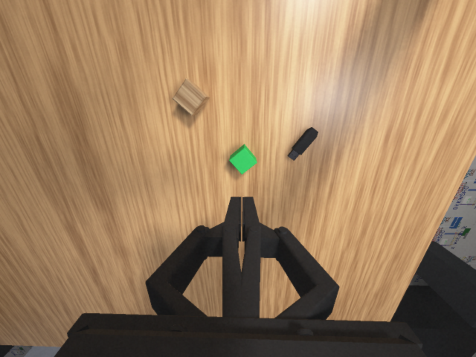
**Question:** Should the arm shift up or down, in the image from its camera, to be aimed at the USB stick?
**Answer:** Up.

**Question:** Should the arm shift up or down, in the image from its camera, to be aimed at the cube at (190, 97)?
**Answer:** Up.

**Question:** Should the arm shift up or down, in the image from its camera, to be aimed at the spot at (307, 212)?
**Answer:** Down.

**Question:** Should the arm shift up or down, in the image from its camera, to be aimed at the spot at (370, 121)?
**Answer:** Up.

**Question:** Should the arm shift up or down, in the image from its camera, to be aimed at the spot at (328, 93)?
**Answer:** Up.

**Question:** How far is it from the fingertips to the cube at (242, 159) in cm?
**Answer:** 11.0cm.

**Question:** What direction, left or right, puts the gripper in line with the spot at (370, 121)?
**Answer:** Right.

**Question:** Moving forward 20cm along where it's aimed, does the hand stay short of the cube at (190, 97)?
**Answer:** Nope.

